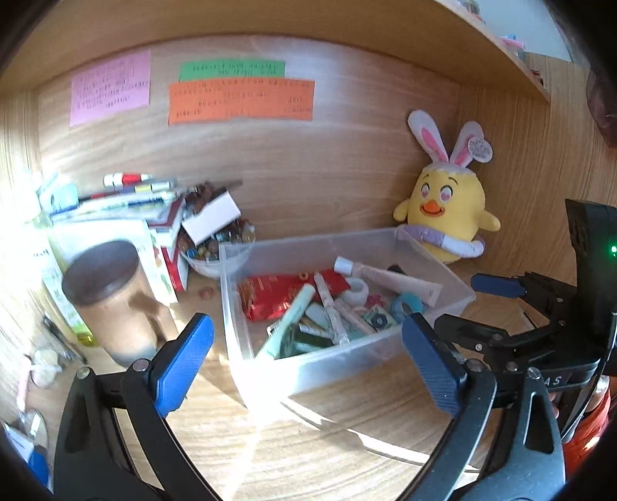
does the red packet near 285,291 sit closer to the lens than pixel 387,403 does No.
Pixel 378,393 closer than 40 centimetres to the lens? Yes.
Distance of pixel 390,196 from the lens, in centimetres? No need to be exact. 44 centimetres.
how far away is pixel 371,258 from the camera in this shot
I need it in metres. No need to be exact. 0.35 metres.
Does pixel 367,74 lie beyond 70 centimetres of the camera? No.
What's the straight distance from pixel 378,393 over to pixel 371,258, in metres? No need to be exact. 0.20 metres.
